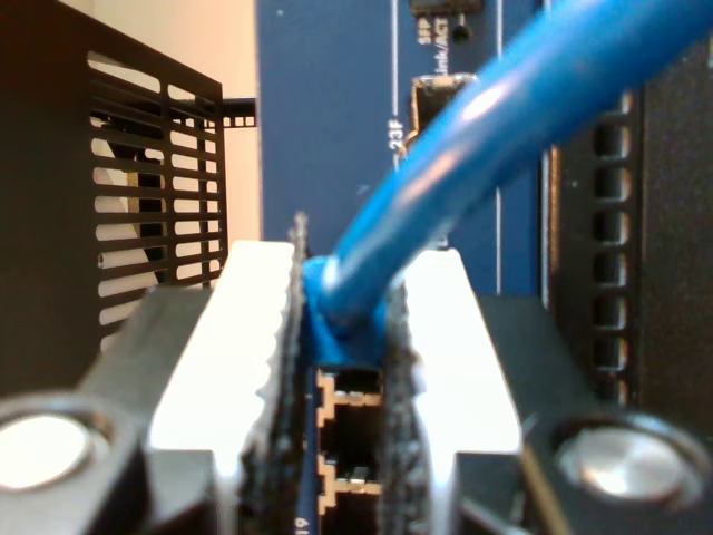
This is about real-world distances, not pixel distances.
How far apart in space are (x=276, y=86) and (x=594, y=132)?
4.8 centimetres

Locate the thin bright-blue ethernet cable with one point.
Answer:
(480, 145)

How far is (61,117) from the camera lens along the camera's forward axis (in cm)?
30.8

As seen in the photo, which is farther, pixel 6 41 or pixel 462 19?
pixel 6 41

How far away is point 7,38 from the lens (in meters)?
0.274

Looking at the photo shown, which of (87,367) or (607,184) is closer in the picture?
(607,184)

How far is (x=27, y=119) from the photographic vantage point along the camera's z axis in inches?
11.26

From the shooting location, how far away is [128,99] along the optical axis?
369 mm

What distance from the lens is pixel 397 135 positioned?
0.339 ft

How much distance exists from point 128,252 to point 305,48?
0.291 meters

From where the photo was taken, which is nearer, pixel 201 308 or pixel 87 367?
pixel 201 308

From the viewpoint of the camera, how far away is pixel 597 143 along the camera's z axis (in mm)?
91

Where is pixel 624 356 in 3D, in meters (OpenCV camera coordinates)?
(0.035, 0.012, 0.091)

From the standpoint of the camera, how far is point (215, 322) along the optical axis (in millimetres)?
84

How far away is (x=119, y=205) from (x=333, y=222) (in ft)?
0.925

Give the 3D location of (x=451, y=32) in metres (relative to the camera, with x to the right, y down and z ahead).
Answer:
(0.013, -0.034, 0.101)

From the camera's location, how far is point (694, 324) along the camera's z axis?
0.089 metres
